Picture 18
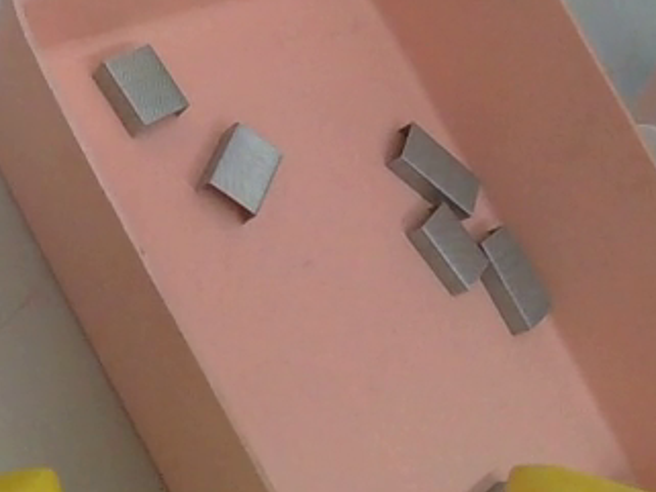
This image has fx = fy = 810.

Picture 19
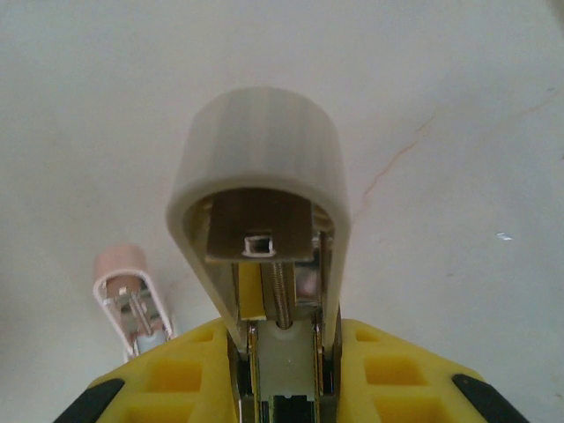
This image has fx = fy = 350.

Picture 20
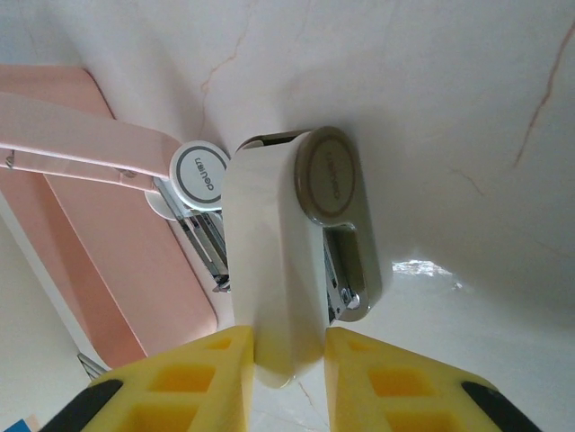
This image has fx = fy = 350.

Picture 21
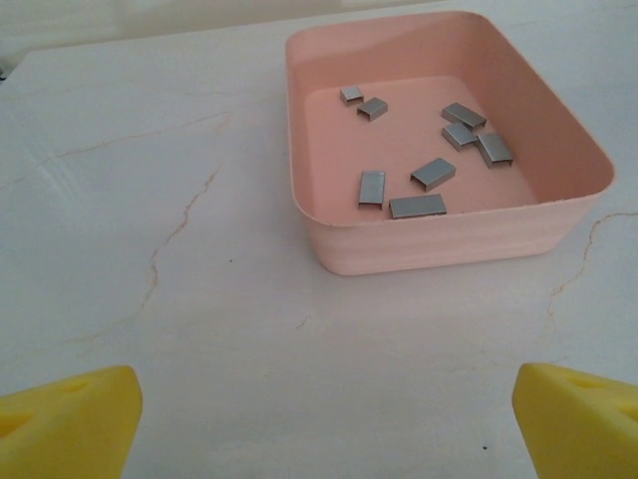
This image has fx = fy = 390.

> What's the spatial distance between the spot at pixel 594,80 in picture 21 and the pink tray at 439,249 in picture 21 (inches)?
About 8.3in.
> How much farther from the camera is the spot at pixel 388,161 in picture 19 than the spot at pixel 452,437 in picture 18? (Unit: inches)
2.7in.
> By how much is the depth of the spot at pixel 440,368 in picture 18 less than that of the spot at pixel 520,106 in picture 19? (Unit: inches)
4.3in.
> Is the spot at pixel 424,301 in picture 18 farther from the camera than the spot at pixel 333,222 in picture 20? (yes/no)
Yes.
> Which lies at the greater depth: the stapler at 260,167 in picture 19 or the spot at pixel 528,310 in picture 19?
The spot at pixel 528,310 in picture 19.
